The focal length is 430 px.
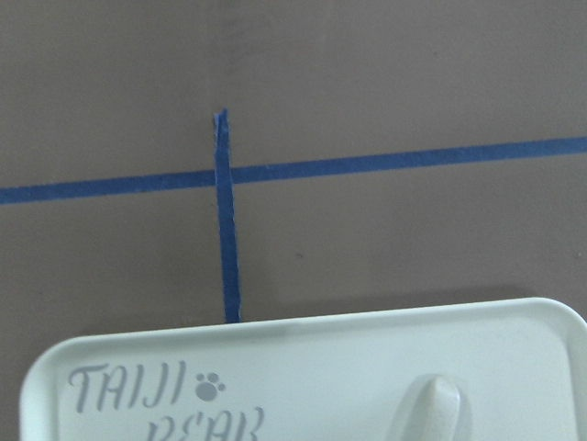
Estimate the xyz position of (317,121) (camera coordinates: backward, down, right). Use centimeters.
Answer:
(-25.6, -6.1, 1.4)

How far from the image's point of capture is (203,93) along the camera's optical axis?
25.6 centimetres

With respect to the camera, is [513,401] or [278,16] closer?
[513,401]

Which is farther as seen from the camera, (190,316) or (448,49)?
(448,49)

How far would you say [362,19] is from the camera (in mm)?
263

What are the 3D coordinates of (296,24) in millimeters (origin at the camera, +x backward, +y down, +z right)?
(-262, -122, 2)

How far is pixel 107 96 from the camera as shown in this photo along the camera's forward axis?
0.255 metres

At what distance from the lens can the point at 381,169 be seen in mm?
254

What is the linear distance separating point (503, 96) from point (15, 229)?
300mm

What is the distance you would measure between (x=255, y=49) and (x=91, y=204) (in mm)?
134

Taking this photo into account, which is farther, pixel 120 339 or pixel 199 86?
pixel 199 86

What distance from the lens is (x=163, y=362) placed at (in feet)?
0.773

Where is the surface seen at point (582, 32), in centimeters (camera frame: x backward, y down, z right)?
(-26.6, -11.9, 18.1)

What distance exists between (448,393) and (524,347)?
5.1 cm

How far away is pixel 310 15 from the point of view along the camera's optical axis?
0.263 metres

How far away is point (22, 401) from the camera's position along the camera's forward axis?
0.221 metres

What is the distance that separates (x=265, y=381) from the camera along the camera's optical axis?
0.237m

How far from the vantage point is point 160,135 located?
0.253m

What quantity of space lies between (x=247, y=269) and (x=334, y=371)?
0.075 metres

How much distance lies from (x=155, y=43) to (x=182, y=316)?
0.537 feet

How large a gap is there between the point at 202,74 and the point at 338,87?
0.083 metres
